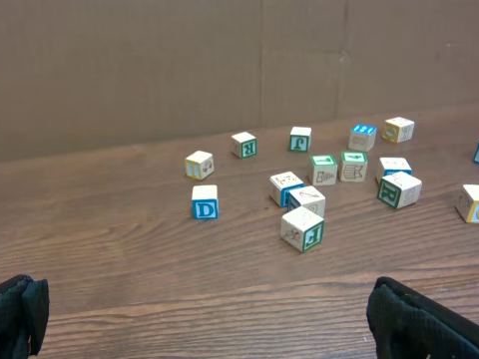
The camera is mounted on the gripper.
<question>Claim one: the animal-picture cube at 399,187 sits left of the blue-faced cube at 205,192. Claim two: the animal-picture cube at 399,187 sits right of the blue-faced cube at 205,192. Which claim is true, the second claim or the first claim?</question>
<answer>The second claim</answer>
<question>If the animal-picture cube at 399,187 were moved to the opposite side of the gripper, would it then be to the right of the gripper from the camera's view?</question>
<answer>No</answer>
